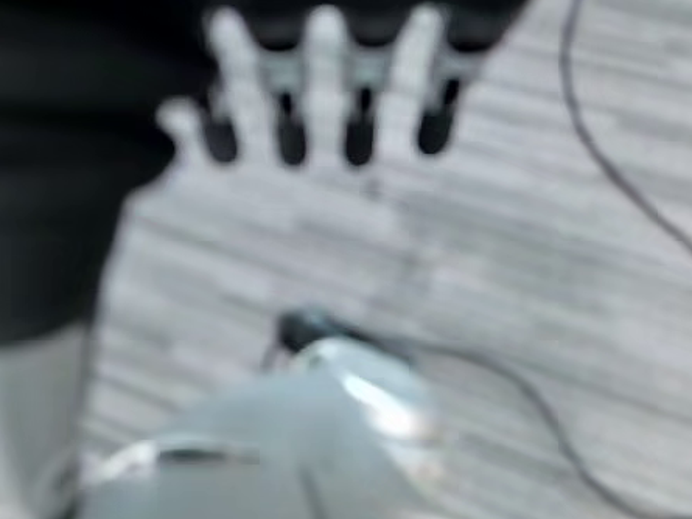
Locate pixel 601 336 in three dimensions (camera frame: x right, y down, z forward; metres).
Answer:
(0.322, 0.097, 0.634)

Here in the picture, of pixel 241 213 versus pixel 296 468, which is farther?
pixel 241 213

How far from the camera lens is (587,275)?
2.117ft

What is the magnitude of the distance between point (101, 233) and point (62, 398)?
0.087 m

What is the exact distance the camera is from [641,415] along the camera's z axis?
61.6cm

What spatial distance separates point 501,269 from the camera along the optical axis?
2.186ft

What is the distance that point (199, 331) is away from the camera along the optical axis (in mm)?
742

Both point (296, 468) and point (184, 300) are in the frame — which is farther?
point (184, 300)

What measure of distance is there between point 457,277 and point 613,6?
1.431 ft

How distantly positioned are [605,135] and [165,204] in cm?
65.6

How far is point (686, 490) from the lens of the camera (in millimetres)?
598

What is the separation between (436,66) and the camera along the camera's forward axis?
0.379 ft

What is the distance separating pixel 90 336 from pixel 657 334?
2.150 ft

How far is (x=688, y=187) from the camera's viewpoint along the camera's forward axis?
0.635 m

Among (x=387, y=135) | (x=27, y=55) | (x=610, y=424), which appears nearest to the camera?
(x=27, y=55)

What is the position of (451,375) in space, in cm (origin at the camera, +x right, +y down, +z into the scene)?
(14.0, 15.3, 66.2)

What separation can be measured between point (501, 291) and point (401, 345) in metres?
0.152

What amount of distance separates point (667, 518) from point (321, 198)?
0.590 meters

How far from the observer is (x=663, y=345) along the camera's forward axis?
0.620 metres

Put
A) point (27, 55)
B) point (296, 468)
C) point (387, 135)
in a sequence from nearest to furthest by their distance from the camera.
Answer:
point (27, 55), point (296, 468), point (387, 135)

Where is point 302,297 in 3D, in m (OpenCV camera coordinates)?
(-0.064, 0.055, 0.716)

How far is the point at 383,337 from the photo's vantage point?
684 mm
